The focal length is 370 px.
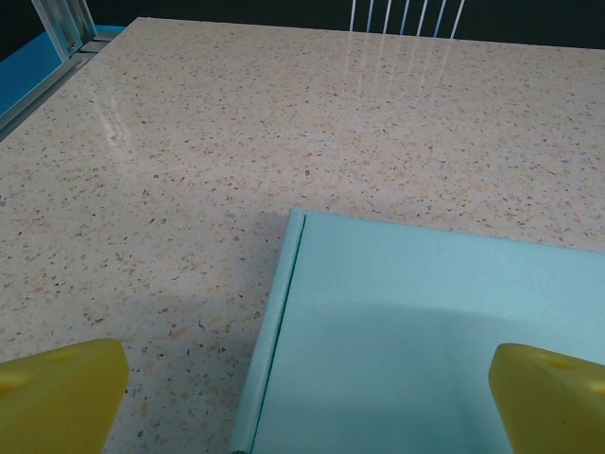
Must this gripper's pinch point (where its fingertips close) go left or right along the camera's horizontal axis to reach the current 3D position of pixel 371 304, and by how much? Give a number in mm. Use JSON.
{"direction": "right", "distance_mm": 24}

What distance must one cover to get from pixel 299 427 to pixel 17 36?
0.47 metres

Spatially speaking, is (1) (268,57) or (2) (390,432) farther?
(1) (268,57)

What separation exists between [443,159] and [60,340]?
0.25m

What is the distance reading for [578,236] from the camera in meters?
0.21

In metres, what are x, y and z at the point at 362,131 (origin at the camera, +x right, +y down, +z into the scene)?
(0.046, -0.072, 0.279)

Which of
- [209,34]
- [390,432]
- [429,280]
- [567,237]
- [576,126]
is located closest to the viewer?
[390,432]

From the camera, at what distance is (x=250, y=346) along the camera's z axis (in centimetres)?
16.7

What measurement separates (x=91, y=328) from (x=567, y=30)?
505 mm

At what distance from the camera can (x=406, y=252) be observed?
15.2 centimetres

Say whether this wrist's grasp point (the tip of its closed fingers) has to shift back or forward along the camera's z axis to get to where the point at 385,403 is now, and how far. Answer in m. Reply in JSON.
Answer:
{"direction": "forward", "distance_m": 0.020}

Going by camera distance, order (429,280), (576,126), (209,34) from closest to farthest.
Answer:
(429,280) < (576,126) < (209,34)

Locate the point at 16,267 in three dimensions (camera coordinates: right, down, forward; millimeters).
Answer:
(-151, 21, 192)

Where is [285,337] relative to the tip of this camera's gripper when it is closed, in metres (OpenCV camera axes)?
(-0.007, 0.004, 0.034)

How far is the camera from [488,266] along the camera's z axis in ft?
0.48

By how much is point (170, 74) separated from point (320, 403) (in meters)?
0.32

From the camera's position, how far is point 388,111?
299 mm

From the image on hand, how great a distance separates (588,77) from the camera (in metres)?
0.35

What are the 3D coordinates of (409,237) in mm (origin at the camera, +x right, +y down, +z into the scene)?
(46, 5, 156)

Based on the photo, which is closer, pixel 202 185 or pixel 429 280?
pixel 429 280

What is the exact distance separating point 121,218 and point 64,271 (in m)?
0.04

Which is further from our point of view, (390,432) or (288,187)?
(288,187)

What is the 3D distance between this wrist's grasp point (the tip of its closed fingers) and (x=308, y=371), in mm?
29

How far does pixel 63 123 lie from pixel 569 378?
0.33 meters

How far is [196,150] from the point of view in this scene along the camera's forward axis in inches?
10.23

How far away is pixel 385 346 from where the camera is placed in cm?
12.5

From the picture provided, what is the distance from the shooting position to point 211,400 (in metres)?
0.15
